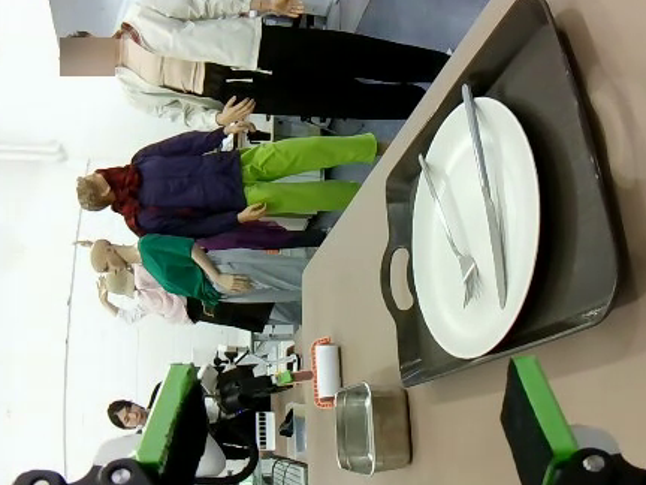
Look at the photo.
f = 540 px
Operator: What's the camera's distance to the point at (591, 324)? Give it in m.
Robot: That's 0.334 metres.
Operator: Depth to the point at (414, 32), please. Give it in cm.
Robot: Close to 267.4 centimetres.
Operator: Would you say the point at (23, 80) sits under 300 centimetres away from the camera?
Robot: no
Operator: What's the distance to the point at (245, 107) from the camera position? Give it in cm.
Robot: Roughly 225.1 centimetres from the viewpoint.
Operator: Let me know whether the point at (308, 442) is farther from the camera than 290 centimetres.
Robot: no
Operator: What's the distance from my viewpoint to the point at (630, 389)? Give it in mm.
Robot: The camera is 322 millimetres from the point at (630, 389).
